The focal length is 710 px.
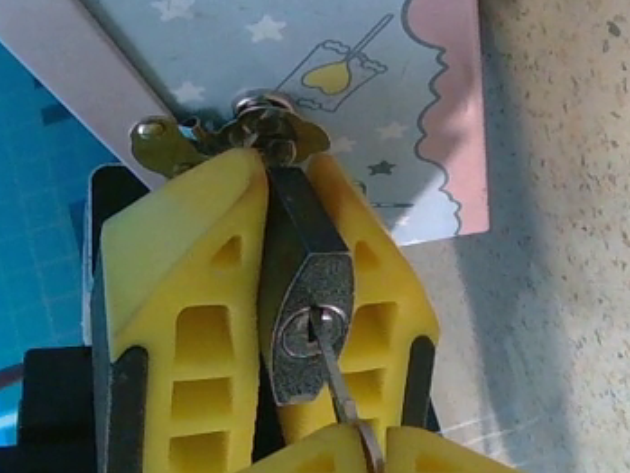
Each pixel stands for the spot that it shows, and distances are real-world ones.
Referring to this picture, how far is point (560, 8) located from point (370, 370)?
0.099m

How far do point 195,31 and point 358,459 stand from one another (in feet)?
0.246

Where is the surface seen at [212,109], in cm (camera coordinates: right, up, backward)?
(-1.9, 2.4, -13.5)

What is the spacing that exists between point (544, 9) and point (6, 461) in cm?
16.5

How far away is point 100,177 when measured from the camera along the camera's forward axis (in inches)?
8.29

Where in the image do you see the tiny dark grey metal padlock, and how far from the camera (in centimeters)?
[302,278], 11.3 centimeters

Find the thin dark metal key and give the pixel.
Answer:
(349,398)

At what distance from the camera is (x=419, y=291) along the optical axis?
132mm

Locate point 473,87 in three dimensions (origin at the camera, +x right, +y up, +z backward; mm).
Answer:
(32, 30, -138)

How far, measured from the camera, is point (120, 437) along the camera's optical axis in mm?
120

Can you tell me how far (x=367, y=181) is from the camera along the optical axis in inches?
6.28

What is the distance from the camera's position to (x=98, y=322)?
0.432ft

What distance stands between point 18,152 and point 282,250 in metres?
0.718

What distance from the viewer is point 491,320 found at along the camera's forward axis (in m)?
0.329

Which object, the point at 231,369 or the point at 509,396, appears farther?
the point at 509,396

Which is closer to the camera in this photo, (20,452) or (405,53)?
(405,53)

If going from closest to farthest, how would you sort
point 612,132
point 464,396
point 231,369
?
point 231,369 → point 612,132 → point 464,396

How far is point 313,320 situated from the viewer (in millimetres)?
117

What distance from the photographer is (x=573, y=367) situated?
0.234m
